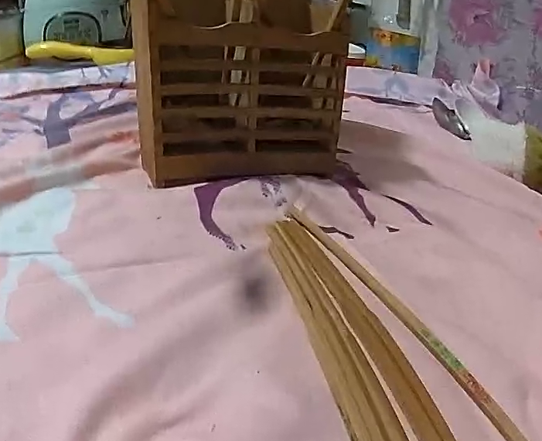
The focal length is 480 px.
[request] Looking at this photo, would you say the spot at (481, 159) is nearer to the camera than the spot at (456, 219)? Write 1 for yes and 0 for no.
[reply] 0
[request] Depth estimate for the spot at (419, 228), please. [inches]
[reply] 12.5
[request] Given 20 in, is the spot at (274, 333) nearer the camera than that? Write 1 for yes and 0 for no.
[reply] 1
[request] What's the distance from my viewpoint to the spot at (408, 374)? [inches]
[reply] 7.5
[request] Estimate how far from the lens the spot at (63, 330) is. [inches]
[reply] 7.3
